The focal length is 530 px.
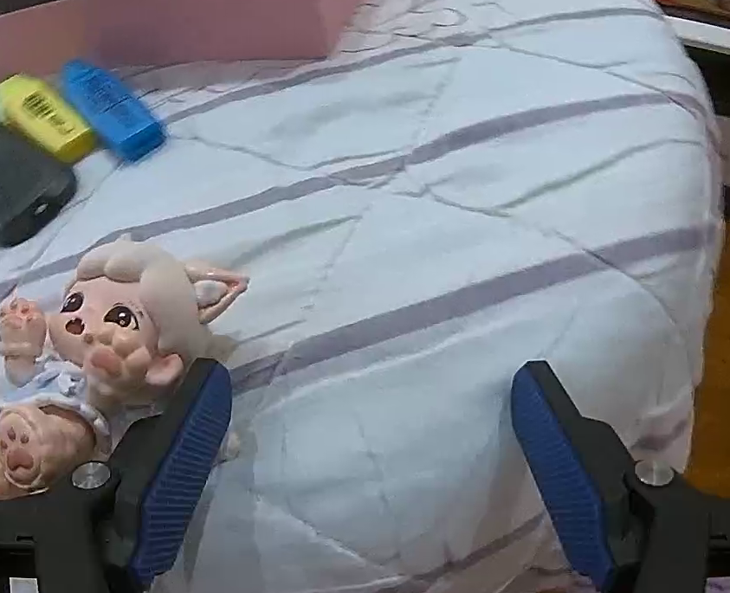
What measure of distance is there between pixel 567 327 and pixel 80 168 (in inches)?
7.59

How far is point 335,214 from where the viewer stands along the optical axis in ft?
0.523

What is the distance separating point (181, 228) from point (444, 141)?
0.091 m

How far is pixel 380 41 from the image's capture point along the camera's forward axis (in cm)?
21.7

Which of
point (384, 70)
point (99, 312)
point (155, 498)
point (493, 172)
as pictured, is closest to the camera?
point (155, 498)

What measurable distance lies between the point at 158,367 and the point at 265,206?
0.071m

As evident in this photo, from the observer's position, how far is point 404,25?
0.224 m

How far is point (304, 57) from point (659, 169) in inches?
6.15

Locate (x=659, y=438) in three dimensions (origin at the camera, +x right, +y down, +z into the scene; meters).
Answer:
(0.094, 0.048, 0.149)

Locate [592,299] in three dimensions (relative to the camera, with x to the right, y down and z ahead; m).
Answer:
(0.061, 0.002, 0.134)

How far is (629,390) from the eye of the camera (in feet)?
0.434

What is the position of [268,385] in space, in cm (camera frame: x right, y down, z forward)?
(-2.4, 2.2, 12.9)

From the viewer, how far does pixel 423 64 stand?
20.3 cm

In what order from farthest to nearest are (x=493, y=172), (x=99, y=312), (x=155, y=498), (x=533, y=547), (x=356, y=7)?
(x=356, y=7) > (x=493, y=172) > (x=533, y=547) > (x=99, y=312) > (x=155, y=498)

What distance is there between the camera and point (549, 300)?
0.134 metres

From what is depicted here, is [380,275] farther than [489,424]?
Yes

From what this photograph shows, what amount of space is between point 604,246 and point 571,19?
0.140 meters

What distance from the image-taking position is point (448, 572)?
0.383 feet

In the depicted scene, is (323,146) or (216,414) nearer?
(216,414)

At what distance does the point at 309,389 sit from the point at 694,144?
0.164 metres

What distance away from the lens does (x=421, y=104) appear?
0.186m

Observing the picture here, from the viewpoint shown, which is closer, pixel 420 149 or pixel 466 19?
pixel 420 149

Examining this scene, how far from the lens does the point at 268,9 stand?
204mm
